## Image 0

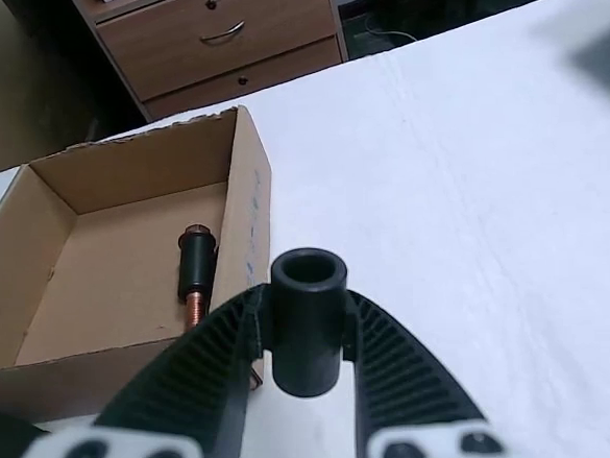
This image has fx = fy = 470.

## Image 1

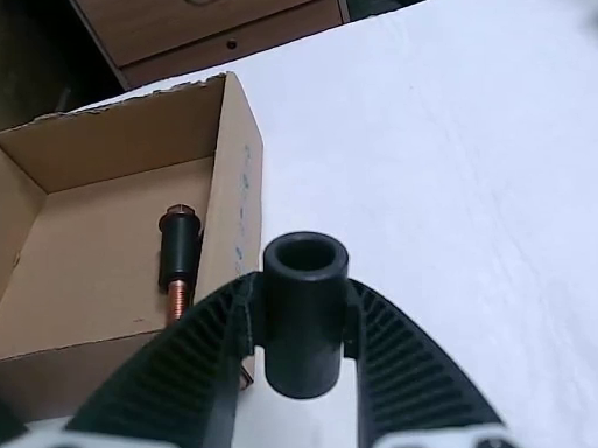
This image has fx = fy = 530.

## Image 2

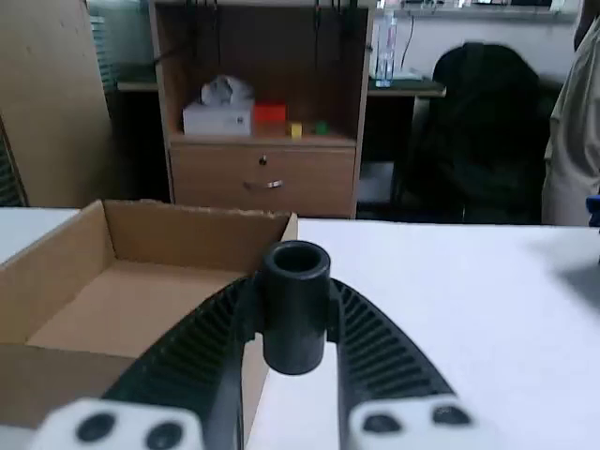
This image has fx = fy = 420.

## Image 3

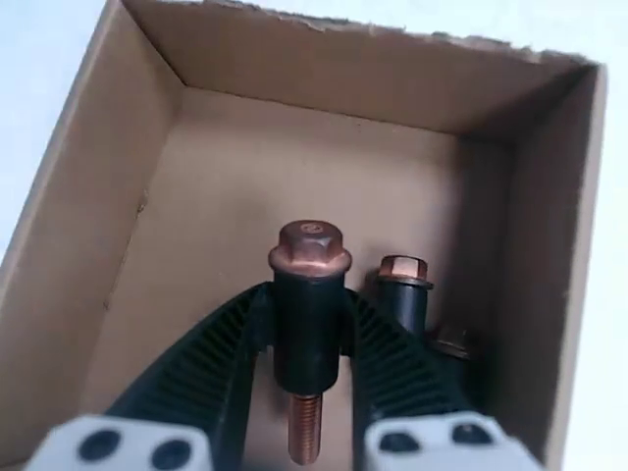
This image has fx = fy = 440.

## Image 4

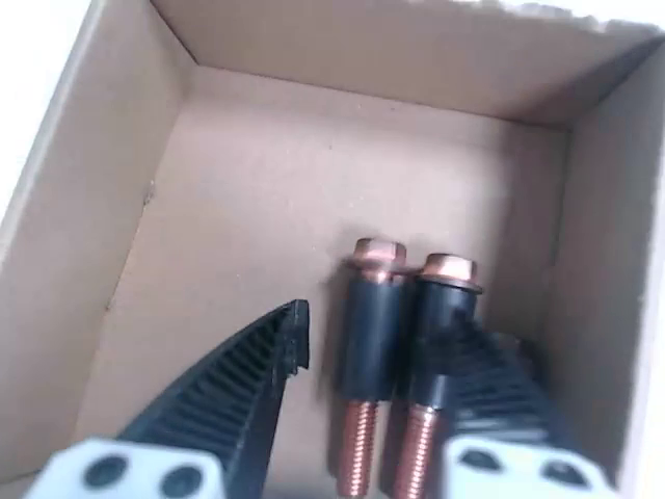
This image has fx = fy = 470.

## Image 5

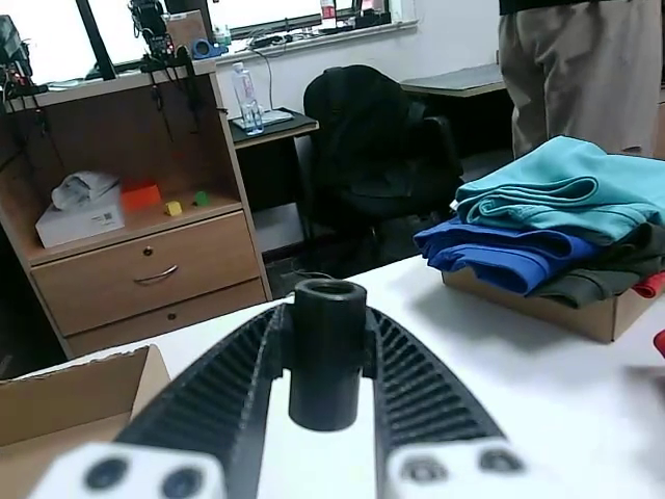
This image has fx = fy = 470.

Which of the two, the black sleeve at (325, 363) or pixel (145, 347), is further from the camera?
pixel (145, 347)
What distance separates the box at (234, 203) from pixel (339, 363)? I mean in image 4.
~2.8in
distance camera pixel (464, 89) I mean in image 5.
~54.3in
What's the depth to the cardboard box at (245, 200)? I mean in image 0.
~9.1in
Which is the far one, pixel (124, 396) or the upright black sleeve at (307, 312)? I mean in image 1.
the upright black sleeve at (307, 312)
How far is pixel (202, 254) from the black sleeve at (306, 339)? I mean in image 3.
~3.1in
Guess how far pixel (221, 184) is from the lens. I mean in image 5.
~44.4in
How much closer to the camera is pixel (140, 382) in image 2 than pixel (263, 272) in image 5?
37.8in
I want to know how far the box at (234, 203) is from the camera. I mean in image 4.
~7.0in
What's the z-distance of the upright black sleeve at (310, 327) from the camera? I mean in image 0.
~4.7in
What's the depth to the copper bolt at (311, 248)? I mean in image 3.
~4.6in
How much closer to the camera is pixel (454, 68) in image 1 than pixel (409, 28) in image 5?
52.2in
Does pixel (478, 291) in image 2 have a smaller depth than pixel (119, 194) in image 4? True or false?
false
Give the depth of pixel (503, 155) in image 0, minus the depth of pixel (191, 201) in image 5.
-31.9in
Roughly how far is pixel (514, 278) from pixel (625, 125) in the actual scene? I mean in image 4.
~2.2in
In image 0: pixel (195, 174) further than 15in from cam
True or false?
false
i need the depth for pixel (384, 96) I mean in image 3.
~7.1in
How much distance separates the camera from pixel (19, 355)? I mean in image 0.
~10.2in
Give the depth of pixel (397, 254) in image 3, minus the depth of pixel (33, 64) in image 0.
-31.5in
